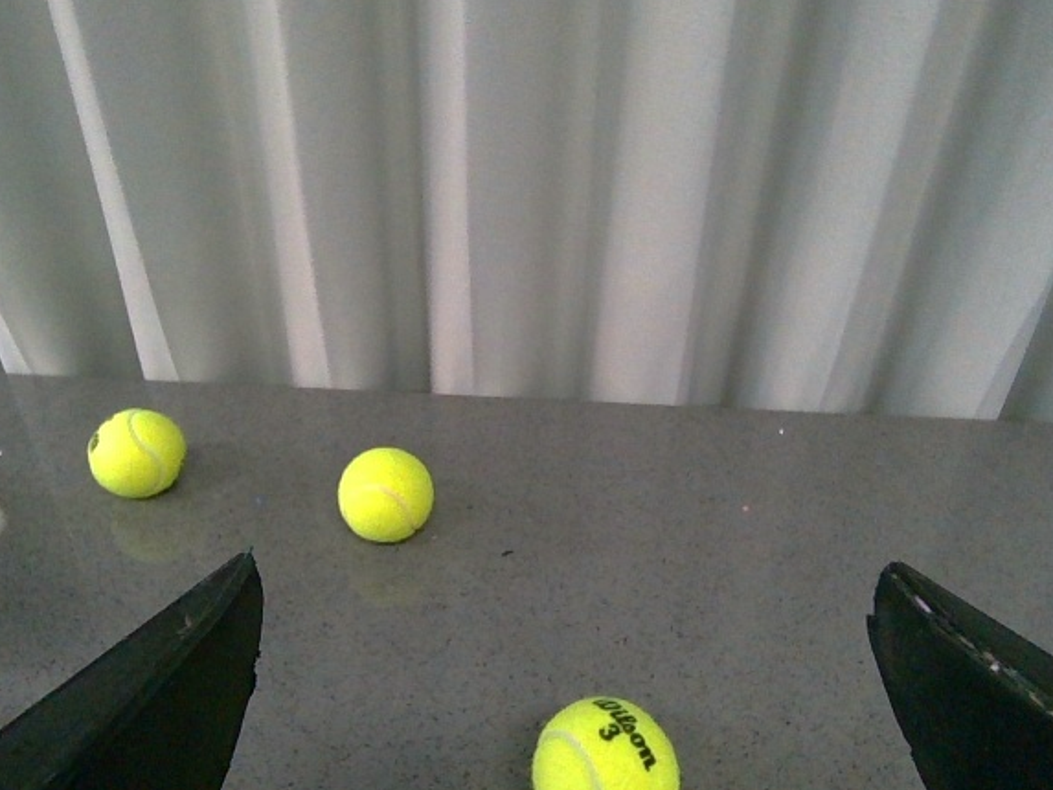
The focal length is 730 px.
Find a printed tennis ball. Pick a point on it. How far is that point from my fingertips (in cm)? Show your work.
Where the fingertips would meet: pixel (552, 579), depth ≈ 10.0 cm
Printed tennis ball: pixel (605, 770), depth ≈ 30.4 cm
Forward = object depth - fingertip depth = 30.4 - 10.0 = 20.4 cm
Right of the fingertips ≈ 3.8 cm
Down from the fingertips ≈ 12.6 cm
Distance = √(forward² + right² + down²) = √(20.4² + 3.8² + 12.6²) = 24.3 cm
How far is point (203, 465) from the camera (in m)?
0.611
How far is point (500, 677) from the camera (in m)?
0.428
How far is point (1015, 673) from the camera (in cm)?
7.5
